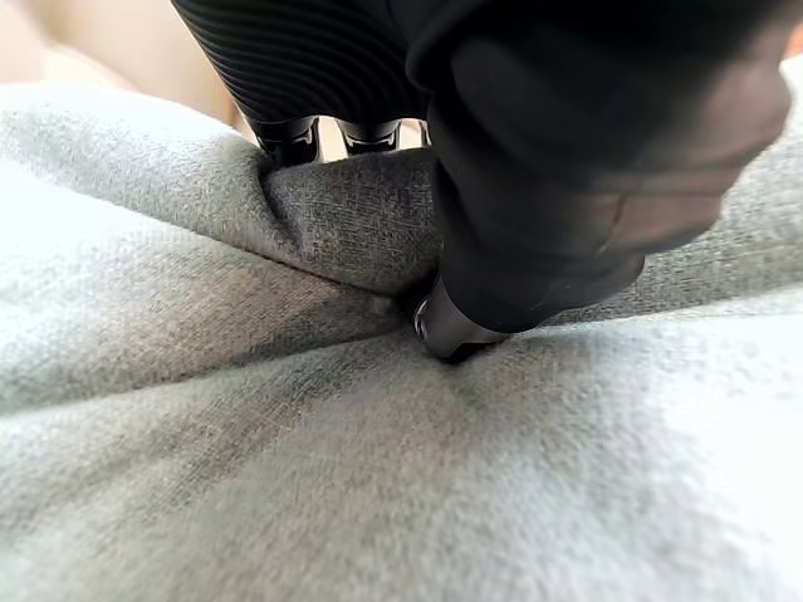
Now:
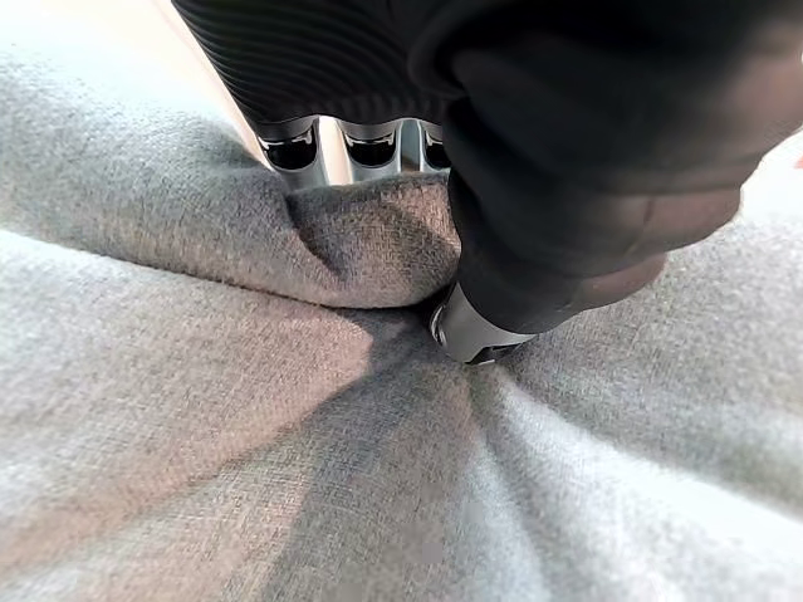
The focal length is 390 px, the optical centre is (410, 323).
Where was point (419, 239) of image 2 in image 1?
moved
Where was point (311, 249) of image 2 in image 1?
moved
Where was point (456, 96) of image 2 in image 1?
on the gripper
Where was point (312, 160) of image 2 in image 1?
on the gripper
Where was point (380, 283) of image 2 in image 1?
moved
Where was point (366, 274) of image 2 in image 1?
moved
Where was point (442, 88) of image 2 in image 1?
on the gripper
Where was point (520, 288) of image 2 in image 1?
moved
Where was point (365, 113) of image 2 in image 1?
on the gripper
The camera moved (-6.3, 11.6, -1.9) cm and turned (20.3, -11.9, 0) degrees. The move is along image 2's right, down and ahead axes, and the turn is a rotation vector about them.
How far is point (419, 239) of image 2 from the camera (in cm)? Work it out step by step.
Same point in image 1: it moved, so can't triangulate
Depth ≈ 8.3 cm
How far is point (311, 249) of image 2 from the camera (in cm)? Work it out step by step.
Same point in image 1: it moved, so can't triangulate
Depth ≈ 8.2 cm
